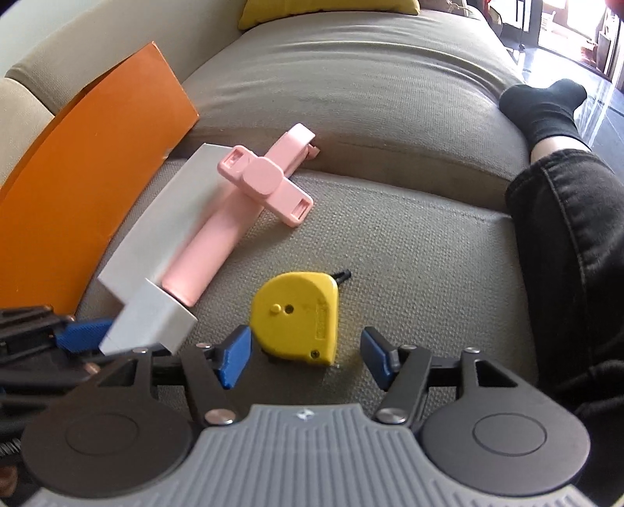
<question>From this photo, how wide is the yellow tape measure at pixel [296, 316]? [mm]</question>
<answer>~40mm</answer>
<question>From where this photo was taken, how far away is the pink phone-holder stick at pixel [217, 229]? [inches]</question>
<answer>~7.2in</answer>
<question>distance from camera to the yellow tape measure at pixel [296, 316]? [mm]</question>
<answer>~124mm</answer>
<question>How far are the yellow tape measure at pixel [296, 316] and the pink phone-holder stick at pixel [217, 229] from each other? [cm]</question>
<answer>~9.3cm</answer>
